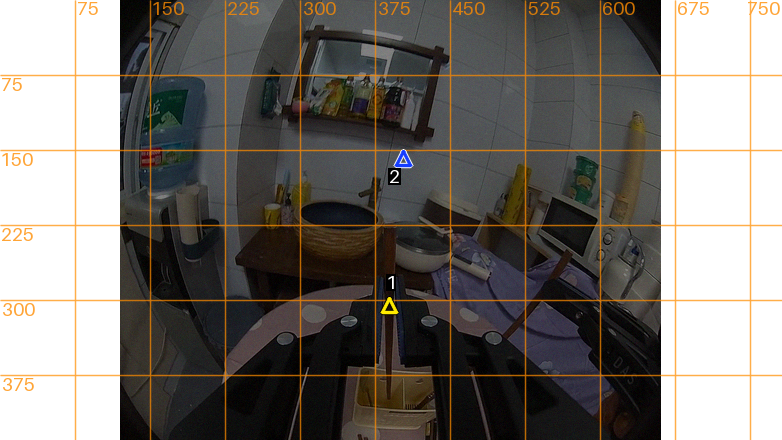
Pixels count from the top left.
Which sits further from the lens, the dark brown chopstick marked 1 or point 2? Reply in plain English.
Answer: Point 2 is the farther one.
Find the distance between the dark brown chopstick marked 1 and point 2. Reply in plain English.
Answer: My estimate is 1025 millimetres.
